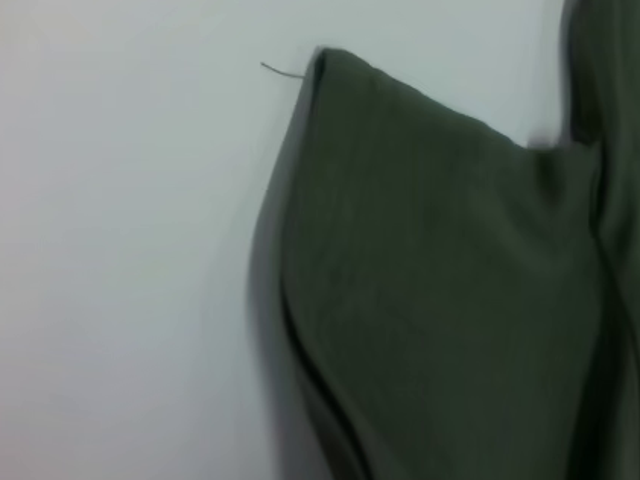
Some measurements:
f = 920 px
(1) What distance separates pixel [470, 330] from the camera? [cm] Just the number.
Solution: 23.3
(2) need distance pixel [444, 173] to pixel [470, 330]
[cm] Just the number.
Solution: 4.0
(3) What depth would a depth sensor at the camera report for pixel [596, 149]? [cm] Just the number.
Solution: 27.2
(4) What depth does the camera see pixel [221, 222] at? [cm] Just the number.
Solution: 19.3
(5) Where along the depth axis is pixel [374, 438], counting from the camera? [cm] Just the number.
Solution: 20.8
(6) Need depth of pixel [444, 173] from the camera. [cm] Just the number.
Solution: 23.5
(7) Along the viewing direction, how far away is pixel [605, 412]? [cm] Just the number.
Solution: 25.5
